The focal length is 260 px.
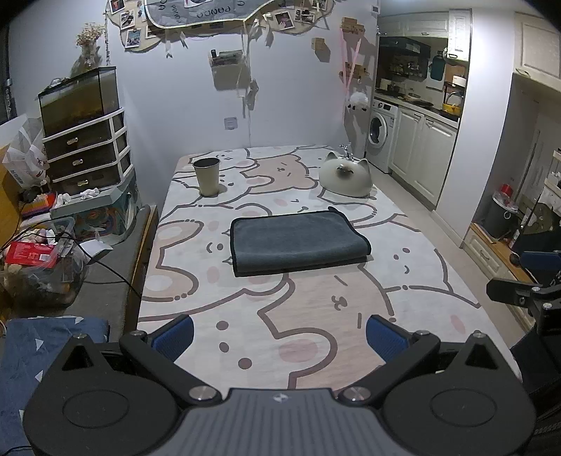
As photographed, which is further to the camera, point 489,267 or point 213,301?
point 489,267

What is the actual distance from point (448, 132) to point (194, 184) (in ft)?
6.87

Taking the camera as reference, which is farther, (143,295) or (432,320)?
(143,295)

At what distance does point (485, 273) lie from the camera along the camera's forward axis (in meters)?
1.56

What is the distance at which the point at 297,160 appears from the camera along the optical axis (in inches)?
40.08

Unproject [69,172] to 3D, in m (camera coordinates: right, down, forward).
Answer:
(-0.843, -0.339, 0.762)

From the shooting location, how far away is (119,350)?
0.278 ft

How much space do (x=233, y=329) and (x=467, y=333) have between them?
0.46 metres

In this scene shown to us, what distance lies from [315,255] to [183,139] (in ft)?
2.90

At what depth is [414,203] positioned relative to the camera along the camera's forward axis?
2302 mm

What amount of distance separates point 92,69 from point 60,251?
2.153 ft

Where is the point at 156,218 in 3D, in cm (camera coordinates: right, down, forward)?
(-60.7, -18.9, 118.6)

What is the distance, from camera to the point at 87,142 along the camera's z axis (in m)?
0.72

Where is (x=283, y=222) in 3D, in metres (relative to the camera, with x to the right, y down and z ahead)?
(0.010, -0.086, 0.660)

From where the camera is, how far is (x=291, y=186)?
834 mm

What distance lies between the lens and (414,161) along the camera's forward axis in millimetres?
2264

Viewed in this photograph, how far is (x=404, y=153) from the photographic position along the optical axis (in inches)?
93.94

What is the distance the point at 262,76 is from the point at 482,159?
164.9 cm

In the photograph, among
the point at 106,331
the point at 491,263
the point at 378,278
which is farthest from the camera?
the point at 491,263

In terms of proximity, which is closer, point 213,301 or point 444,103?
point 213,301

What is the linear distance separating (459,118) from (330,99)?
1.39m

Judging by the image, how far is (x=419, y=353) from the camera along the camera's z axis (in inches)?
3.03

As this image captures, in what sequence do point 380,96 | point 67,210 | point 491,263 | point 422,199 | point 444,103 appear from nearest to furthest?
point 67,210 < point 491,263 < point 444,103 < point 422,199 < point 380,96
